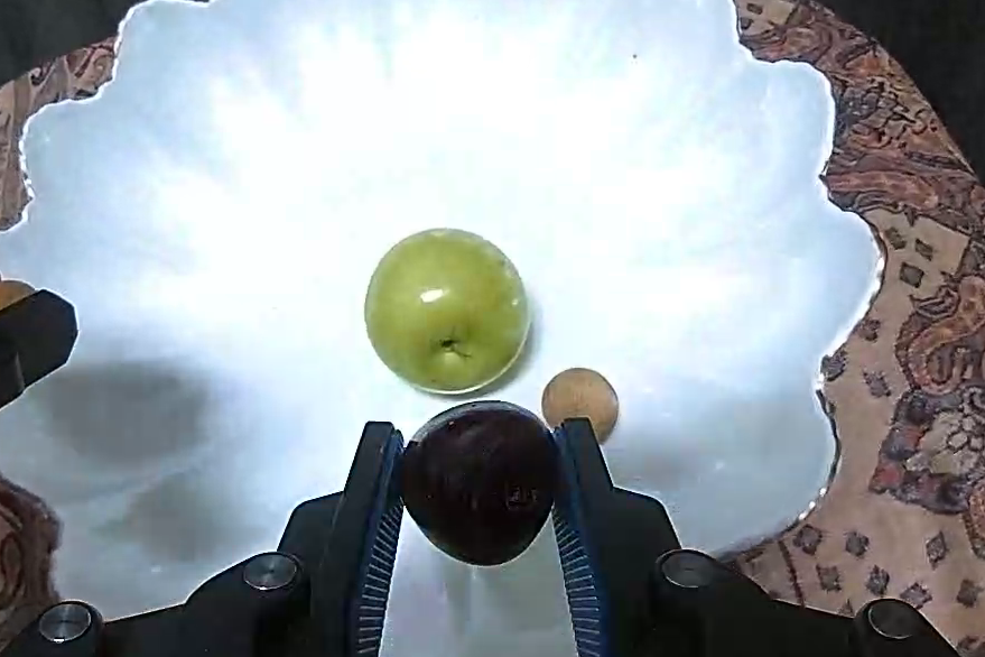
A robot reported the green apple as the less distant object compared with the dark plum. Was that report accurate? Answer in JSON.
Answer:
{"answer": "no"}
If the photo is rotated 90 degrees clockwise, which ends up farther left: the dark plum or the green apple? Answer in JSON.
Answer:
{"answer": "the dark plum"}
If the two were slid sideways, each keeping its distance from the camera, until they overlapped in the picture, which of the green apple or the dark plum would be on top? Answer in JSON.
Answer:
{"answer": "the dark plum"}
